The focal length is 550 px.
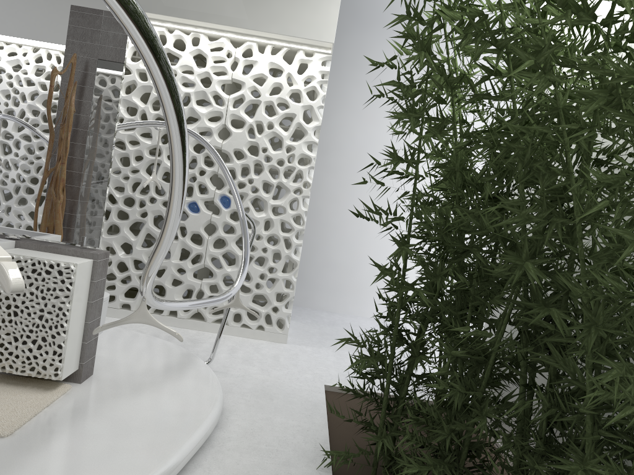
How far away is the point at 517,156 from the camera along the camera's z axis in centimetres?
199

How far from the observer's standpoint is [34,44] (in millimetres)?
3510

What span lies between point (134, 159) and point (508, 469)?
479cm

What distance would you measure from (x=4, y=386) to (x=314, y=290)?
5244 mm

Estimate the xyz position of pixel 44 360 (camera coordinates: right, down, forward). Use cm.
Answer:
(-174, 79, 350)

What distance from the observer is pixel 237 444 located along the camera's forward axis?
11.0 feet

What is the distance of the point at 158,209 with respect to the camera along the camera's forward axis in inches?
229

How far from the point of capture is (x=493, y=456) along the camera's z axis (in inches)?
154

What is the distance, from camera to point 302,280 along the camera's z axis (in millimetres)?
8167

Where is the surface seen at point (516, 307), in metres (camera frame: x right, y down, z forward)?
(0.91, 0.32, 2.51)

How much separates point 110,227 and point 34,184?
303 centimetres

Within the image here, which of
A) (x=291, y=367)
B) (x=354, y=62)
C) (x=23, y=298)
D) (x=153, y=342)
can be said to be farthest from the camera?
(x=354, y=62)

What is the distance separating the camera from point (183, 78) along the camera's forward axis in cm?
577

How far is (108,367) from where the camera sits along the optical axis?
3897 mm

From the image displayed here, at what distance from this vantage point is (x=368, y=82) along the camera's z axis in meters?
8.02

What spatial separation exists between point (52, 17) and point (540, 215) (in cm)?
320

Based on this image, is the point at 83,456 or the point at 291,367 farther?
the point at 291,367

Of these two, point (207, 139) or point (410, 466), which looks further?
point (207, 139)

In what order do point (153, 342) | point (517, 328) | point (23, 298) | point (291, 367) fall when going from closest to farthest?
point (517, 328), point (23, 298), point (153, 342), point (291, 367)

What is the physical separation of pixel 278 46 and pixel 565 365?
15.2 ft

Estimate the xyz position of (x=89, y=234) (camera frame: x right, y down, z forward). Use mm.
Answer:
(-1486, -22, 3585)

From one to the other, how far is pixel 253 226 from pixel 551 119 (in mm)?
2941

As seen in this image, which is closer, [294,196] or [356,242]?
[294,196]
